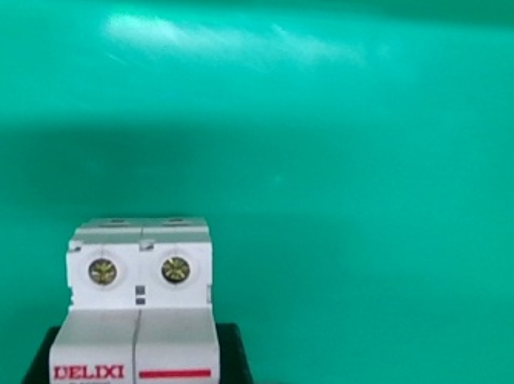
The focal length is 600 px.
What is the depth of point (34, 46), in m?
0.200
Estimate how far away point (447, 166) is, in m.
0.203
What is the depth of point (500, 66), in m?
0.199
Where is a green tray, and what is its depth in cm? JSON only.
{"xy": [413, 119], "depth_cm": 20.2}
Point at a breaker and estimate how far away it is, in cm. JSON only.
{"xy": [136, 349], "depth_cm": 12.8}
